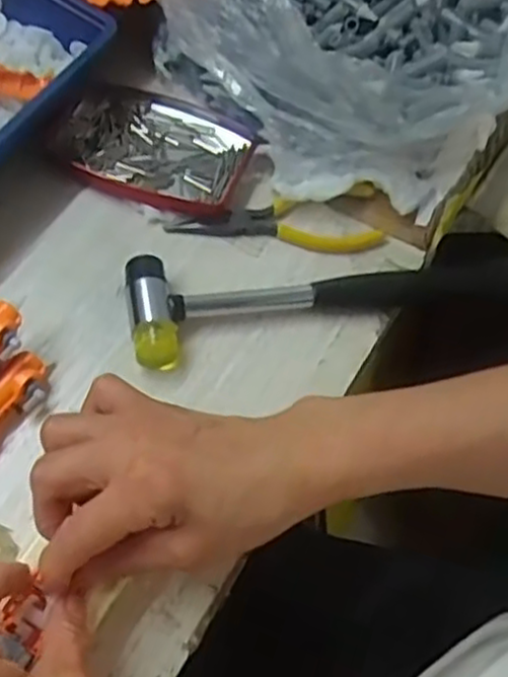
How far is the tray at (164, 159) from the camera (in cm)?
47.4
